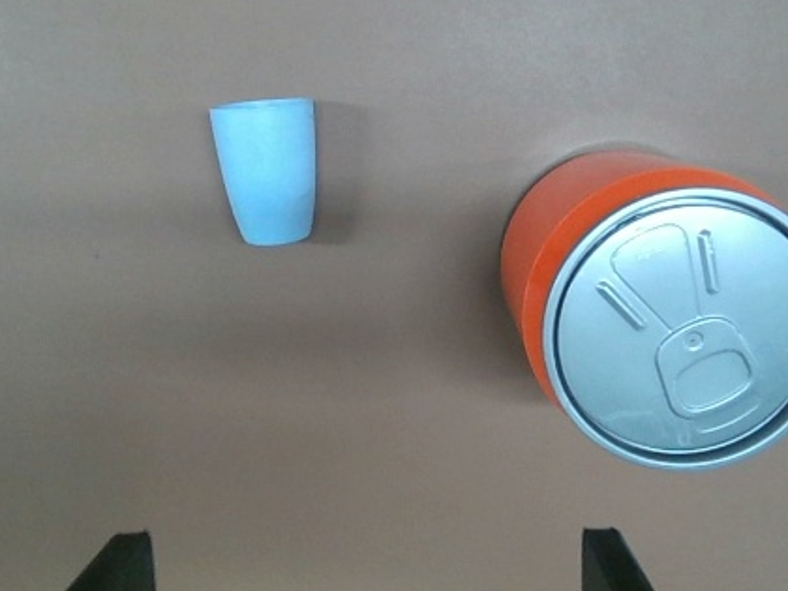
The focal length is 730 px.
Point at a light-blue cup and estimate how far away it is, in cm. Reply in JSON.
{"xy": [265, 137], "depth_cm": 52.7}
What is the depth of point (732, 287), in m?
0.395
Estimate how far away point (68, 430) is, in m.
0.665
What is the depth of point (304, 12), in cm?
56.9
